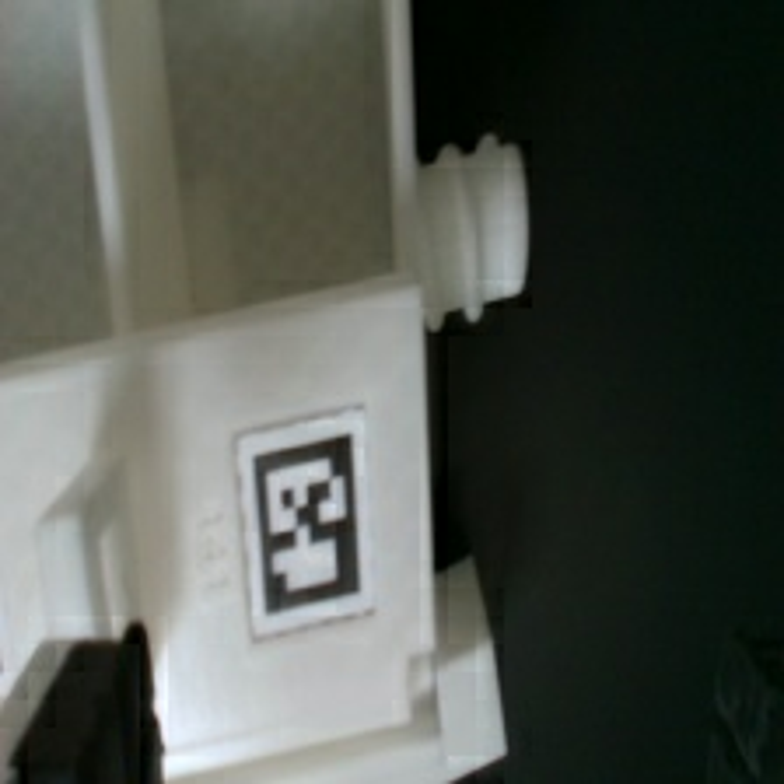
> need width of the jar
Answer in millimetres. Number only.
can't see any jar
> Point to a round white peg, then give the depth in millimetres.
481,218, 123 mm
